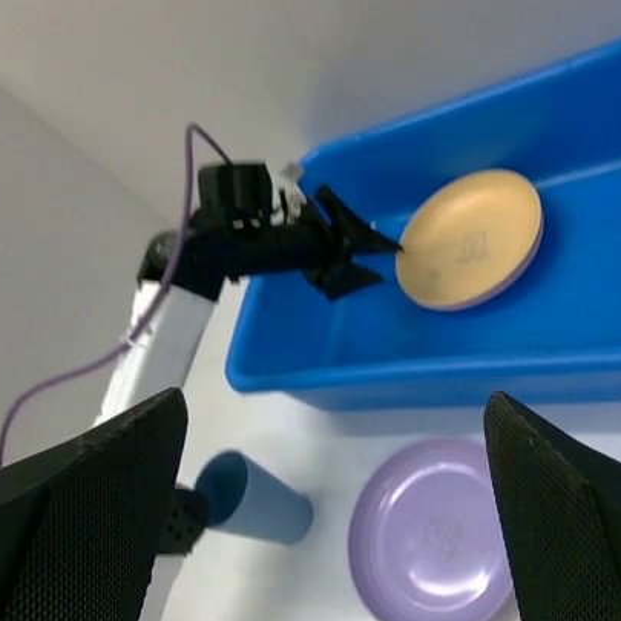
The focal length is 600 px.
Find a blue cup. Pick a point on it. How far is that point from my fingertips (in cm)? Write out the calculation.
Where the fingertips would meet: at (333, 402), depth ~ 14.9 cm
Blue cup: at (253, 505), depth ~ 62.6 cm
Ahead = object depth - fingertip depth = 62.6 - 14.9 = 47.7 cm
Right of the fingertips ~ -10.2 cm
Down from the fingertips ~ 16.8 cm
Total distance = sqrt(ahead**2 + right**2 + down**2) = sqrt(47.7**2 + (-10.2)**2 + 16.8**2) = 51.6 cm
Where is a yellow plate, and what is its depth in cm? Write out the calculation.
Location: (471, 238)
Opposite edges: (412, 298), (528, 182)
Size in the image = sqrt((528 - 412)**2 + (298 - 182)**2) = 164 px
True size ~ 19.9 cm
Depth = focal length * true size / size in the image = 600 * 19.9 / 164 = 72.8 cm
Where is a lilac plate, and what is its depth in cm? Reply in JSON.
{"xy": [430, 571], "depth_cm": 59.4}
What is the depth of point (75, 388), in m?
0.913
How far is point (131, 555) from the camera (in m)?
0.113
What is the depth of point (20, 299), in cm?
86.3
